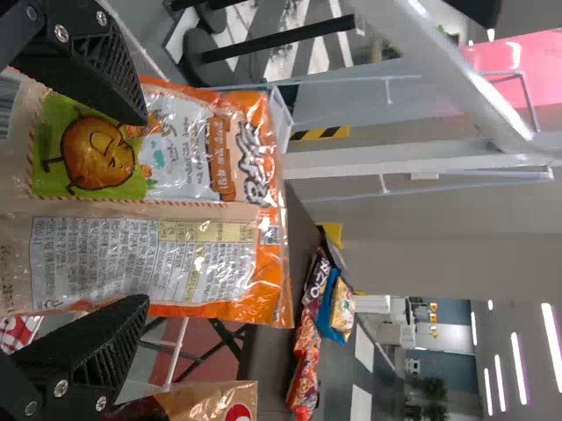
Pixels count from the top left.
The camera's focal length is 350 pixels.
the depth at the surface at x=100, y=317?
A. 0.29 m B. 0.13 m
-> B
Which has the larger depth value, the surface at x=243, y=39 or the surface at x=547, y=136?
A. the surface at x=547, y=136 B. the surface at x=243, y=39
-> B
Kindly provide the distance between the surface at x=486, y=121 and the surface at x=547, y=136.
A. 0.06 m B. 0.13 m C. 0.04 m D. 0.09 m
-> C
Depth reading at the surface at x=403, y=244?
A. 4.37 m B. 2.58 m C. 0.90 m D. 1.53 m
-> D
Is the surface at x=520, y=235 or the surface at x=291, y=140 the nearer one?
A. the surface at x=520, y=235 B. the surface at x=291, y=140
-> A
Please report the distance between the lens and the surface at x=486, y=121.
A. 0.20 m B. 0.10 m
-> A
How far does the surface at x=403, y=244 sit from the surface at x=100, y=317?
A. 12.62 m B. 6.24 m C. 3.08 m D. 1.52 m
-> D
